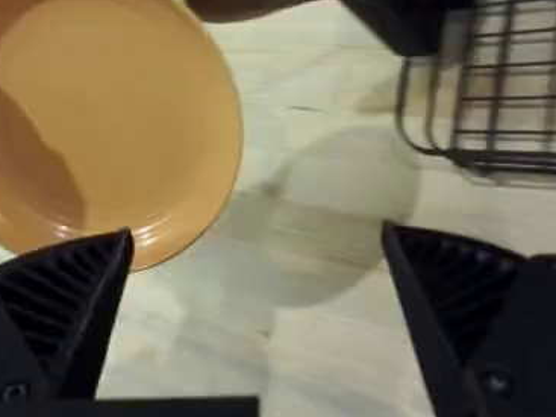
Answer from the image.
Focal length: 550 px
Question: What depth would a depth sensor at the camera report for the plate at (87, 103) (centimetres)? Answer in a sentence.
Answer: The camera is 31.2 cm from the plate at (87, 103).

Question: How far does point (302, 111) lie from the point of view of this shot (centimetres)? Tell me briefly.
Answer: Approximately 53.1 cm.

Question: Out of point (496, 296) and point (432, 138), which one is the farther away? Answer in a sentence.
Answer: Point (432, 138) is the more distant one.

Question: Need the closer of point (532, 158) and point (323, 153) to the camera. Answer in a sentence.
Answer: That's point (532, 158).

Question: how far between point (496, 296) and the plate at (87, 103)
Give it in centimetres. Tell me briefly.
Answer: Looks like 24.9 cm.

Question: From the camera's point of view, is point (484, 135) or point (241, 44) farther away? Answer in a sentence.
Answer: Point (241, 44) is further.

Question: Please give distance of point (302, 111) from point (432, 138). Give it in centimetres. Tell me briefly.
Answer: About 12.9 cm, straight-line.

